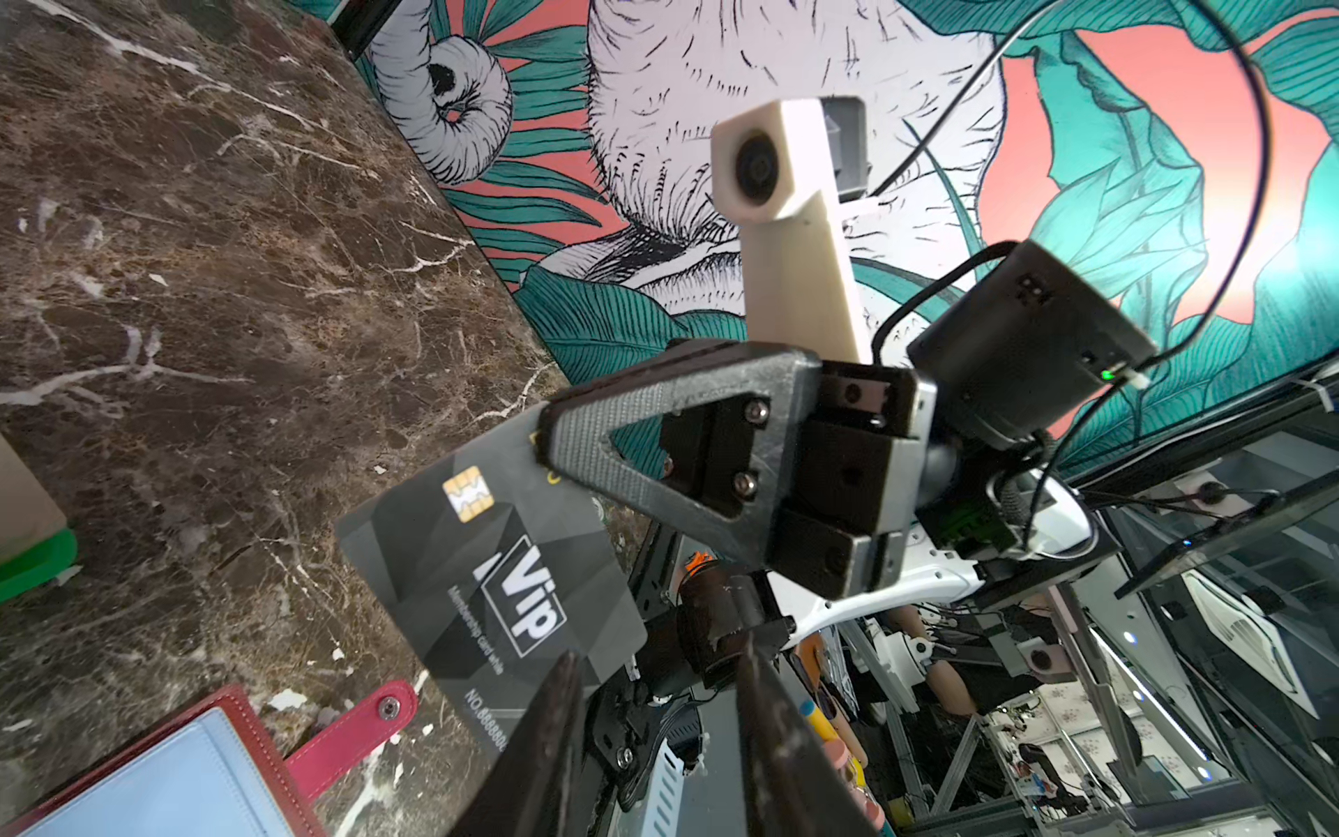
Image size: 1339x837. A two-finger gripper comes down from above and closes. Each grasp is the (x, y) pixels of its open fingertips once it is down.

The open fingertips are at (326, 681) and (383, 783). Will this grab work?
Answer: Yes

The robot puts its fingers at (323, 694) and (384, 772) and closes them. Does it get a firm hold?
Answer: Yes

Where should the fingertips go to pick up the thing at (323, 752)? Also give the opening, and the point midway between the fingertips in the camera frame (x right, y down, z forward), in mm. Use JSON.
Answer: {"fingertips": [[330, 693], [375, 775]], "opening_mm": 44, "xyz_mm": [-150, 153, 233]}

